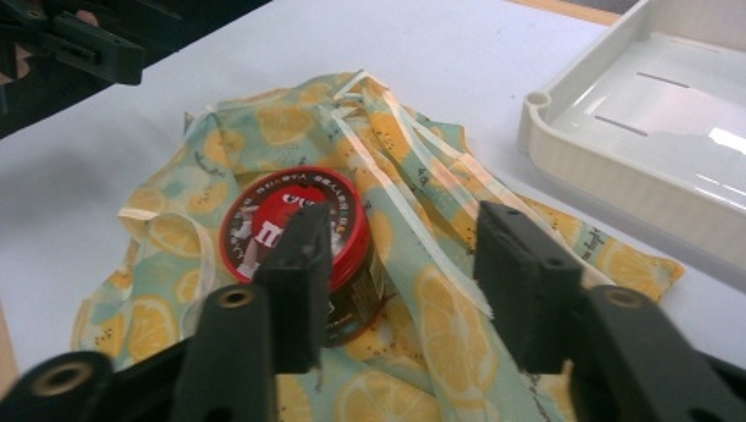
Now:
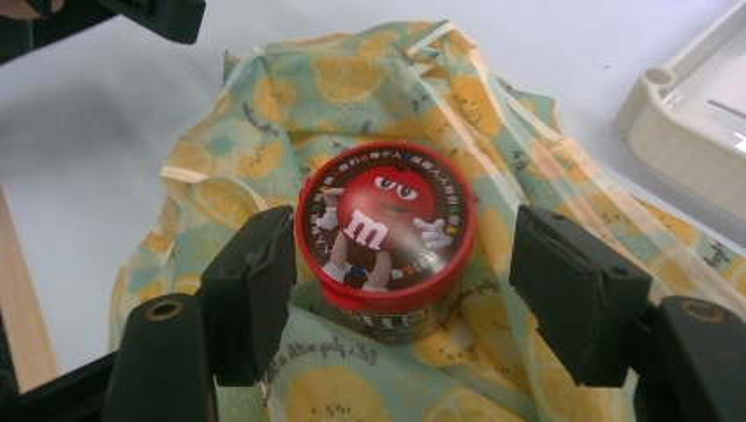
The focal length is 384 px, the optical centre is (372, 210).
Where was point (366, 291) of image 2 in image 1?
hidden
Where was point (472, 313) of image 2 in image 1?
[392, 312]
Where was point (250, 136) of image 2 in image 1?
[200, 179]
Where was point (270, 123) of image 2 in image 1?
[217, 167]
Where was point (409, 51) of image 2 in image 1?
[334, 98]
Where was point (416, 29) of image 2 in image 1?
[342, 79]
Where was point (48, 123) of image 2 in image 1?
[30, 188]
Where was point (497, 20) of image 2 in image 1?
[421, 67]
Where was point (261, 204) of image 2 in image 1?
[203, 232]
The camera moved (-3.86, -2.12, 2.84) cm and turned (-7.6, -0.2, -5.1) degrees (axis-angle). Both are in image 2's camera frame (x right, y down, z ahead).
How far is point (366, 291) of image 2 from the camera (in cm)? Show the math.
In image 1: hidden, so can't triangulate
Depth by eye ≈ 12.3 cm
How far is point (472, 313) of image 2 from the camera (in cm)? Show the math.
In image 1: (392, 312)
Lens distortion: small
Corrected for the turn = (392, 312) rotated by (7.6, 0.2, 5.1) degrees = (386, 260)
Disparity in x = 386 - 472 = -86 px
Pixels from centre = 386 - 372 = 14 px
Depth = (focal length * move right - pixels from centre * move ahead) / disparity = (384 * (-3.86) - 14 * 2.84) / (-86) = (-1482.24 - 39.76) / (-86) = -1522 / (-86) = 17.7 cm
